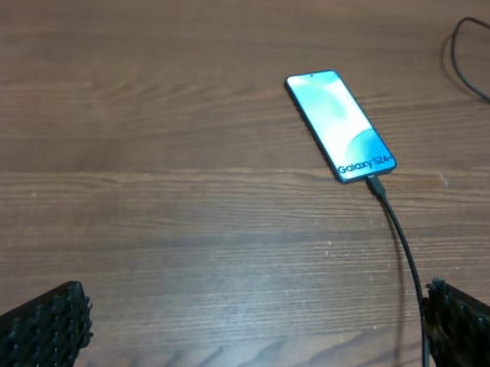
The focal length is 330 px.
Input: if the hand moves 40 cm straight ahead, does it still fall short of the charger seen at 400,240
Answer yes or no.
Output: No
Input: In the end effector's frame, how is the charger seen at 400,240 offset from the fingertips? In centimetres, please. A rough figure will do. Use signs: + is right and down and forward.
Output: [15, 12, 20]
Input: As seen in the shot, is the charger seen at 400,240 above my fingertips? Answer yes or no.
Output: Yes
